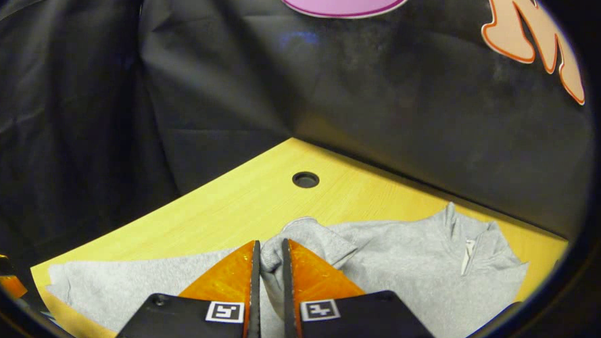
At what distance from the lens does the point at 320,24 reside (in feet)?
0.92

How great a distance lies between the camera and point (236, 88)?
1.487ft

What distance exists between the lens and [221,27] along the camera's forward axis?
35.6cm

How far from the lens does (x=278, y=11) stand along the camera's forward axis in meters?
0.29

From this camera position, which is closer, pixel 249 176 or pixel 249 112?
pixel 249 176

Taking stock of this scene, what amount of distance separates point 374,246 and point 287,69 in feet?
1.14

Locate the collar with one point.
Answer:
(470, 243)

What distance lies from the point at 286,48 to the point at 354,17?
0.14 m

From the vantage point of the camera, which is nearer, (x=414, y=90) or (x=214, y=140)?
(x=414, y=90)

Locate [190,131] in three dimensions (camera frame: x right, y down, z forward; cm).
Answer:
(-30.9, -11.7, 54.6)

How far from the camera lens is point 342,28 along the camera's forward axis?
26.0 centimetres

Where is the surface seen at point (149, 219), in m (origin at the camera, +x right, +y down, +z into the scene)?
(-0.229, 0.096, 0.268)

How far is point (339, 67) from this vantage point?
1.008 feet

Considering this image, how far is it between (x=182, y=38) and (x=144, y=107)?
27.3 cm

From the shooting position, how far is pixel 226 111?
1.610 ft

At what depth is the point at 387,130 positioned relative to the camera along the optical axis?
0.38m

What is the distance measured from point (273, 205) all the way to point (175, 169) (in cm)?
48.4
